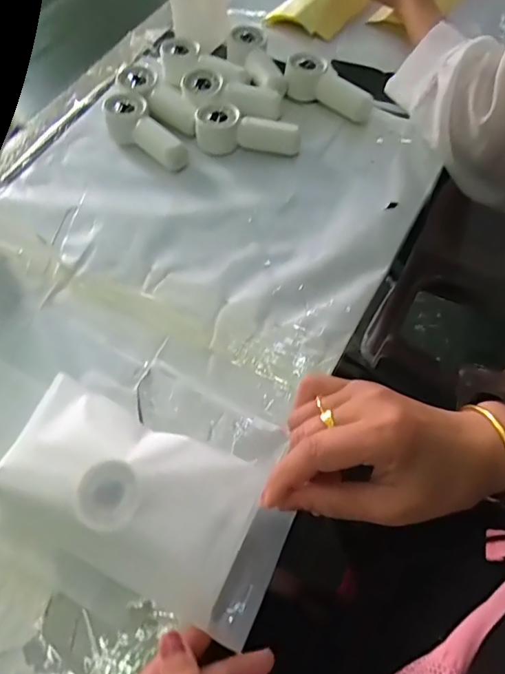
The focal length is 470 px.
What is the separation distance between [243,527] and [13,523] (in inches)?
6.16

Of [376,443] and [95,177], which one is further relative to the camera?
[95,177]

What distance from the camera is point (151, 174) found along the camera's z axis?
49.7 centimetres

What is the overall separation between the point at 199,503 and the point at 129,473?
51mm

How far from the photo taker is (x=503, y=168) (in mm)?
481

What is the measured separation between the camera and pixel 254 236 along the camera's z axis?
1.505ft

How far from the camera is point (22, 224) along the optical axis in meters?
0.47

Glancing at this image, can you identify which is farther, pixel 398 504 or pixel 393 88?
pixel 393 88

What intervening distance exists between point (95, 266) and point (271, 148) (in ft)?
0.72

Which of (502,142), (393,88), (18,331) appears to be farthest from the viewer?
(393,88)

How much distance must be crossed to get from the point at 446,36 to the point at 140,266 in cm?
39.7

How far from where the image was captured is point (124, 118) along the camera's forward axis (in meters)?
0.51

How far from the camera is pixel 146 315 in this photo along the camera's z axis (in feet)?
1.36

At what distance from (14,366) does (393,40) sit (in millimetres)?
568

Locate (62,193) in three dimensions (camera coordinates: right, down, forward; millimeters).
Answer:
(-196, -148, 491)

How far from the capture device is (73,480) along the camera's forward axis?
12.41 inches

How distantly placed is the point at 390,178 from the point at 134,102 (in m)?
0.29

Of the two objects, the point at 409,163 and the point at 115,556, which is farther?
the point at 409,163

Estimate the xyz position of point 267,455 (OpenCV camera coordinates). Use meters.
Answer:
(0.012, 0.088, 0.352)

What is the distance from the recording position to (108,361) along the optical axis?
1.293 feet

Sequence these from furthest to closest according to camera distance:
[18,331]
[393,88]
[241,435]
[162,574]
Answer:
[393,88] → [18,331] → [241,435] → [162,574]

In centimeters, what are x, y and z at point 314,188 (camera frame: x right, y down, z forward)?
(6.3, -15.2, 48.5)

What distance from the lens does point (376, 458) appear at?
0.840 feet
